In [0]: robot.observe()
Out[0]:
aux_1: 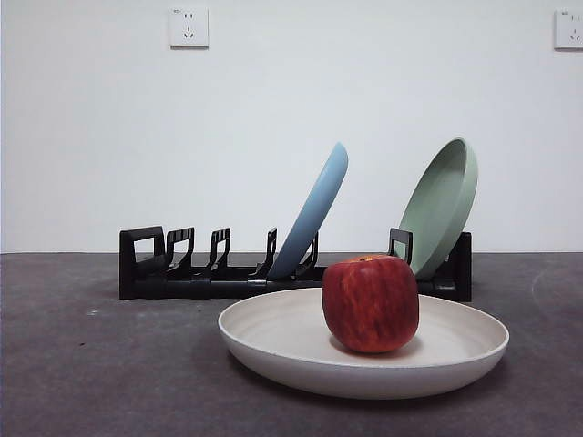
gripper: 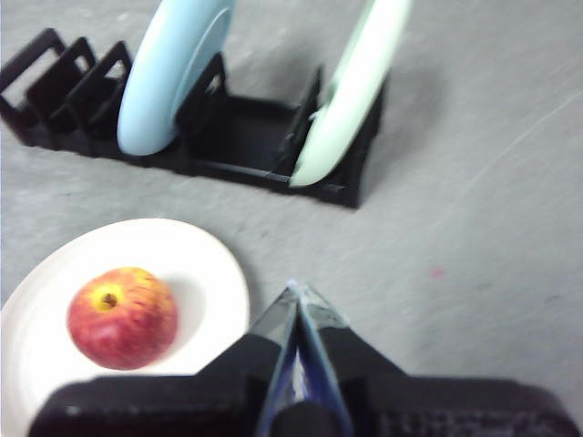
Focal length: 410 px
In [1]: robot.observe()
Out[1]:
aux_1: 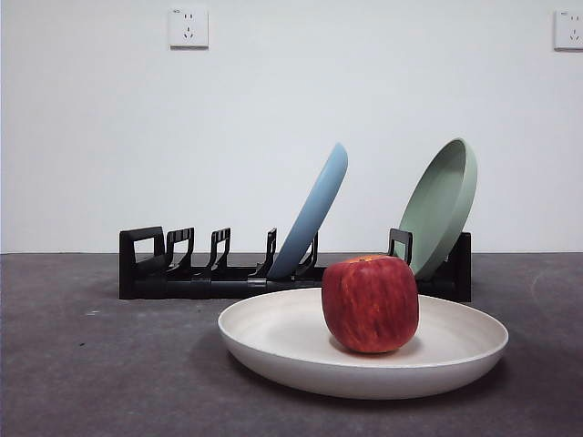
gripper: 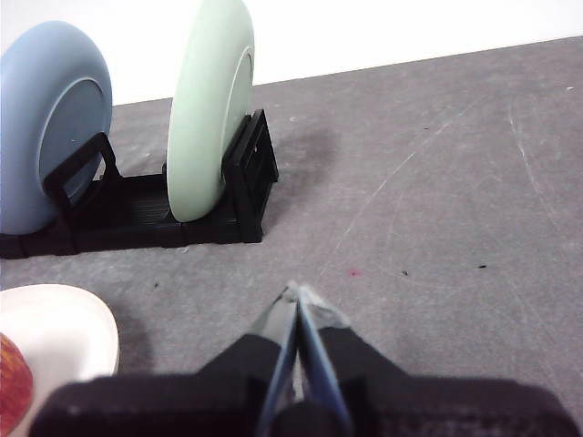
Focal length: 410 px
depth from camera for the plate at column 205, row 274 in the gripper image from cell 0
14.0 inches
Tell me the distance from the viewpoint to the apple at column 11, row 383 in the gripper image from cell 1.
9.0 inches
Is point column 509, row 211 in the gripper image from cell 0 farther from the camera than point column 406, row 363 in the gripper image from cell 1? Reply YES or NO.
YES
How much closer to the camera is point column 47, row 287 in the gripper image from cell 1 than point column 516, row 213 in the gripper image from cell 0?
2.8 inches
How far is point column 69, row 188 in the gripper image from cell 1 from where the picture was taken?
15.6 inches
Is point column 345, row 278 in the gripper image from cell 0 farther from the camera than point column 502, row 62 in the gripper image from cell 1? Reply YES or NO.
NO
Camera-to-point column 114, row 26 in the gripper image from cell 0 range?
24.5 inches
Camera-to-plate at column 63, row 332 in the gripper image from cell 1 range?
11.4 inches
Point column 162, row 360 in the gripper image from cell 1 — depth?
10.7 inches
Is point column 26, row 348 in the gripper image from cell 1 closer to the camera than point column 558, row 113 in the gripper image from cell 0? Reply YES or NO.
YES
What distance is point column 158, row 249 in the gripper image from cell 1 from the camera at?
14.8 inches
